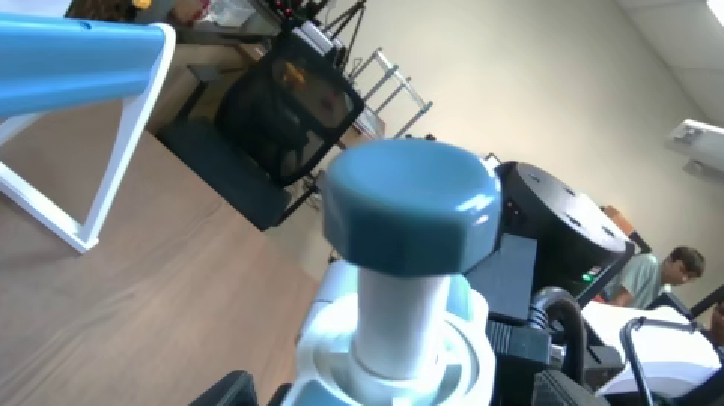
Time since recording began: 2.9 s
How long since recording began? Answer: 2.9 s
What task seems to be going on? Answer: handling a blue-and-white plunger device
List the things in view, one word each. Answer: chair, table, person, wall, cable, knob
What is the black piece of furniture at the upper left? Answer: an office chair
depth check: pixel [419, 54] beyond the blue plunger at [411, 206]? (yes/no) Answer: yes
